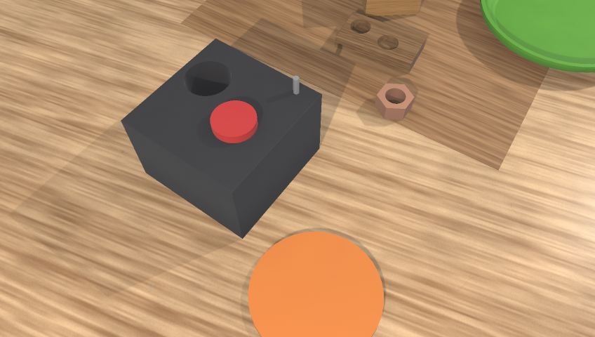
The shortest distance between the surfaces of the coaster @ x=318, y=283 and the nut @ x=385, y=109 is 11.1 centimetres.
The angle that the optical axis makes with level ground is 57°.
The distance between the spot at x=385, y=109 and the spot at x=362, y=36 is 8.2 centimetres.
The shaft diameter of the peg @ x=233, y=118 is 2.9 centimetres.
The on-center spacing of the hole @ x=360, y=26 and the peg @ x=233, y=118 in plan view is 17.6 centimetres.
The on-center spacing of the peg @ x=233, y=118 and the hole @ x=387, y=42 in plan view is 17.4 centimetres.
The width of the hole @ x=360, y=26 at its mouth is 1.8 centimetres.
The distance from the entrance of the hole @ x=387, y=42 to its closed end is 0.6 centimetres.
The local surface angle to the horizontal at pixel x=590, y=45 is 0°.
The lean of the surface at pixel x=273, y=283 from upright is 90°.
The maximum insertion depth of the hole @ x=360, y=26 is 0.9 centimetres.
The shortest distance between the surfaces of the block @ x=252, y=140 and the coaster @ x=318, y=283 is 2.0 centimetres.
